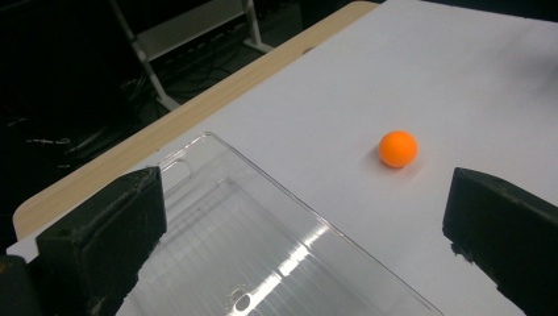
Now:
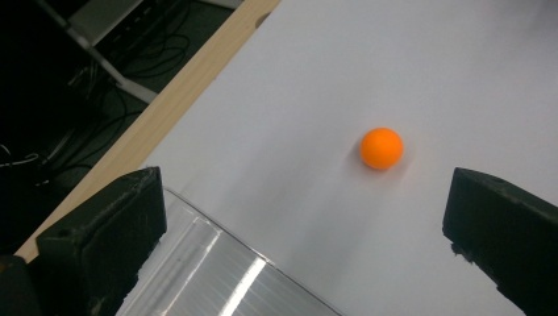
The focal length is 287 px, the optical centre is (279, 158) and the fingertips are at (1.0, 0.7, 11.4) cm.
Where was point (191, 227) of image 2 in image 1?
[215, 186]
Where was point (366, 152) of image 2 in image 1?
[384, 151]
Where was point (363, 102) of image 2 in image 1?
[386, 119]
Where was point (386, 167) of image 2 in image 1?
[401, 166]
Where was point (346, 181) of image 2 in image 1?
[362, 174]
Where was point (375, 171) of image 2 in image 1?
[391, 169]
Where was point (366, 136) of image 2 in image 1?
[385, 137]
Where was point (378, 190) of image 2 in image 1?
[390, 186]
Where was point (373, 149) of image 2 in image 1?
[391, 145]
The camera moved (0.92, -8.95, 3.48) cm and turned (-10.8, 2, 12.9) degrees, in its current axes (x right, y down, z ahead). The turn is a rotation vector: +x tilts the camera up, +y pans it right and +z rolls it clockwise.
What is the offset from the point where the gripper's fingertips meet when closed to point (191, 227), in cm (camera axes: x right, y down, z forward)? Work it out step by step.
Same point in image 1: (215, 186)
Lens distortion: small
Without the rotation = (215, 186) rotated by (10.8, -2, -12.9) degrees = (207, 147)
Shift in y = 147 - 227 = -80 px
Pixels from centre = 147 - 158 = -11 px
Depth = (focal length · move down - pixels from centre · move ahead) / shift = (287 · (-8.95) - (-11) · 3.48) / (-80) = (-2568.65 - (-38.28)) / (-80) = -2530.37 / (-80) = 31.6 cm
Right of the camera = (x - centre x) · depth / focal length = (191 - 279) · 31.6 / 287 = -9.7 cm
Down from the camera = (y - centre y) · depth / focal length = (227 - 158) · 31.6 / 287 = 7.6 cm
Offset = (right, down, depth) - fingertips = (-9.7, 7.6, 31.6) - (1.0, 0.7, 11.4) = (-10.7, 6.9, 20.2) cm
Between the fingers? no
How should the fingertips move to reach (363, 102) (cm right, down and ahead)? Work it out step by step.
Same point in image 1: (386, 119)
Lens distortion: small
Without the rotation = (386, 119) rotated by (10.8, -2, -12.9) degrees = (362, 40)
Shift in y = 40 - 102 = -62 px
Pixels from centre = 40 - 158 = -118 px
Depth = (focal length · move down - pixels from centre · move ahead) / shift = (287 · (-8.95) - (-118) · 3.48) / (-62) = (-2568.65 - (-410.64)) / (-62) = -2158.01 / (-62) = 34.8 cm
Right of the camera = (x - centre x) · depth / focal length = (363 - 279) · 34.8 / 287 = 10.2 cm
Down from the camera = (y - centre y) · depth / focal length = (102 - 158) · 34.8 / 287 = -6.8 cm
Offset = (right, down, depth) - fingertips = (10.2, -6.8, 34.8) - (1.0, 0.7, 11.4) = (9.2, -7.5, 23.4) cm
Between the fingers? no
